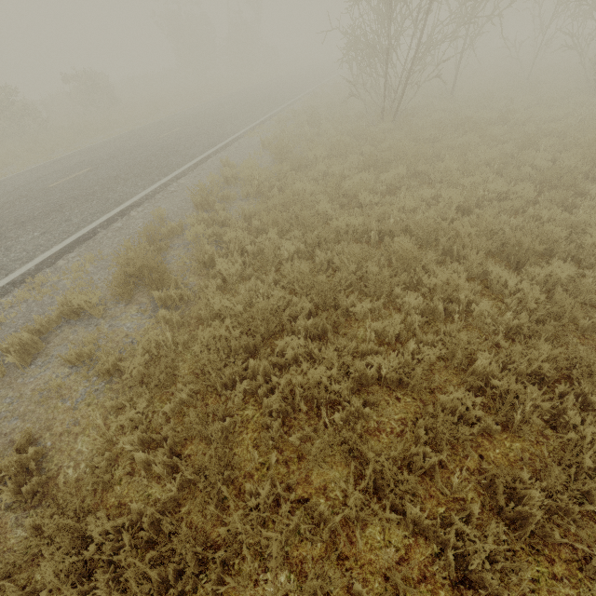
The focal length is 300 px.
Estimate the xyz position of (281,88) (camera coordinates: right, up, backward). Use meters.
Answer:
(-1.26, 16.12, -22.98)

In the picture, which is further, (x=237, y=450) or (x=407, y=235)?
(x=407, y=235)

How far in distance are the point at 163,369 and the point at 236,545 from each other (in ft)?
6.74

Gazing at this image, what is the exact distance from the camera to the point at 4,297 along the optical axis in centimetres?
565

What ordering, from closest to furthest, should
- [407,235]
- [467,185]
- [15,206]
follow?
[407,235] → [467,185] → [15,206]

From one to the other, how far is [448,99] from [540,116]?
15.1 ft

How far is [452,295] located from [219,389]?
11.9 feet

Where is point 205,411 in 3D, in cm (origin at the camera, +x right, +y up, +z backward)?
(-118, -144, -379)

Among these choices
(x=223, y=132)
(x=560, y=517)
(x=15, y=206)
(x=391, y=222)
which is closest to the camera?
(x=560, y=517)

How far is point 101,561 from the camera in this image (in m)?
2.75

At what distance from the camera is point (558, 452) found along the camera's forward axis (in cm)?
309

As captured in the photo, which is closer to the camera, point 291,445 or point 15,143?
point 291,445

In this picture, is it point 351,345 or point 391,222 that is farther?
point 391,222

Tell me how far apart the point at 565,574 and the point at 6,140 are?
24.8 meters

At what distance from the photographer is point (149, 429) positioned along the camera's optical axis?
12.0 feet

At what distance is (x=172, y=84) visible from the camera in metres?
34.6

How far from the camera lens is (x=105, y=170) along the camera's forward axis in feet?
34.5

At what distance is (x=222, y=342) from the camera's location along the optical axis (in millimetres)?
4125

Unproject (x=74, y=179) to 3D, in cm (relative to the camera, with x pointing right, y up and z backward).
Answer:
(-754, 401, -1007)

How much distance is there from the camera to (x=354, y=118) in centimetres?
1424

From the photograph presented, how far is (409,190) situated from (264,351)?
5.63 metres
